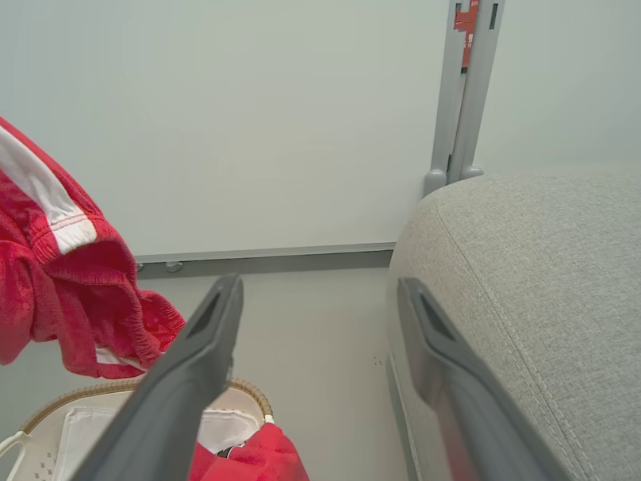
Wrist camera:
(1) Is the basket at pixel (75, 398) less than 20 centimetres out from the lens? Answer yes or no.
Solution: No
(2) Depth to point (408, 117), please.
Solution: ~70.1 centimetres
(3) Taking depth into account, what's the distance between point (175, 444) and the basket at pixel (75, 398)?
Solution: ~49.8 centimetres
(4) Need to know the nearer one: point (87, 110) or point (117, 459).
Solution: Point (117, 459)
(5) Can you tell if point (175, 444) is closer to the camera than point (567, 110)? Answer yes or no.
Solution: Yes
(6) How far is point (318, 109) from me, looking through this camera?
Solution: ~69.2 centimetres
